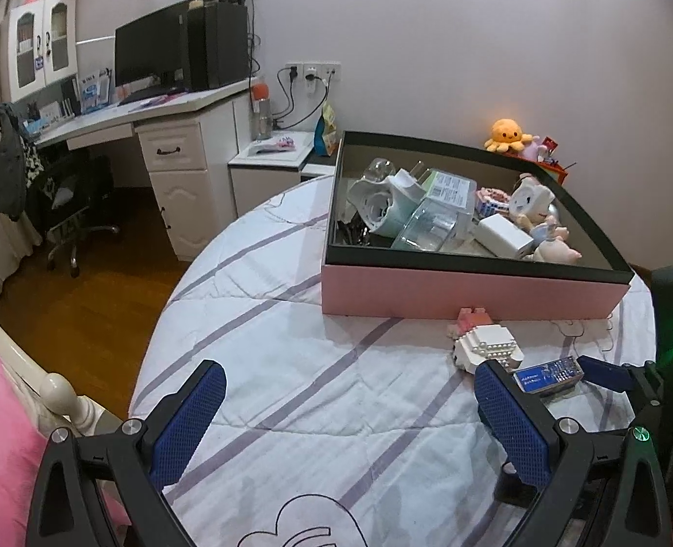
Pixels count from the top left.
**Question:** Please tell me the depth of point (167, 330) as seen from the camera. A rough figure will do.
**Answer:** 19 cm

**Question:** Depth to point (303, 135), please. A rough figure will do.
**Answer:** 124 cm

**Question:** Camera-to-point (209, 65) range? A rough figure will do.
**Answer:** 86 cm

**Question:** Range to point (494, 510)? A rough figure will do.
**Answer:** 11 cm

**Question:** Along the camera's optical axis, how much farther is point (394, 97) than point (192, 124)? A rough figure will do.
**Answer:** 31 cm

